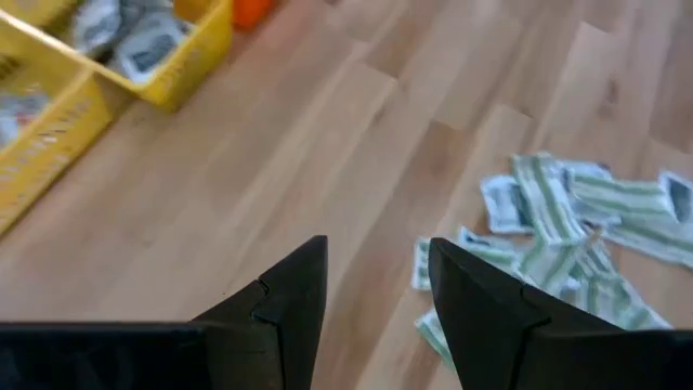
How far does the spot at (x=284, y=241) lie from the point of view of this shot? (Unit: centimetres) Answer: 26.4 centimetres.
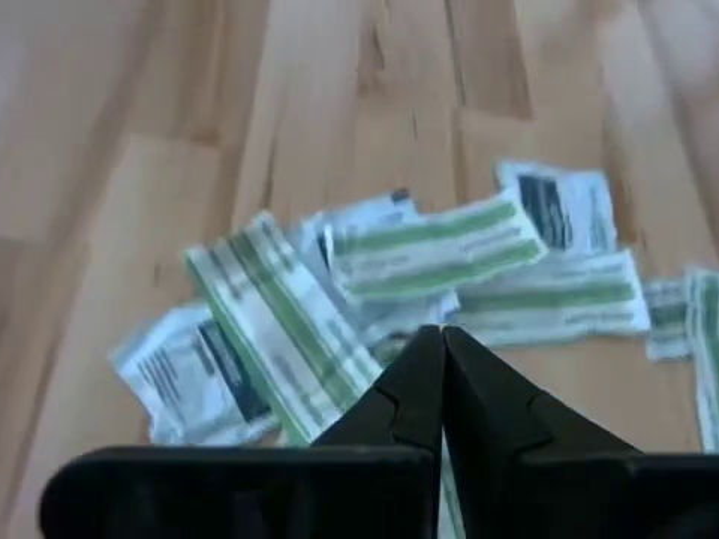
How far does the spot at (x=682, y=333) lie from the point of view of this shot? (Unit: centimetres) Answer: 19.5 centimetres.
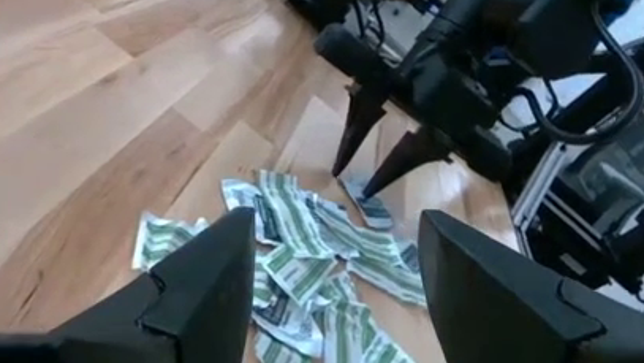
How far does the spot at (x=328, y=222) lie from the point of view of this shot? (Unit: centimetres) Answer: 38.1 centimetres.
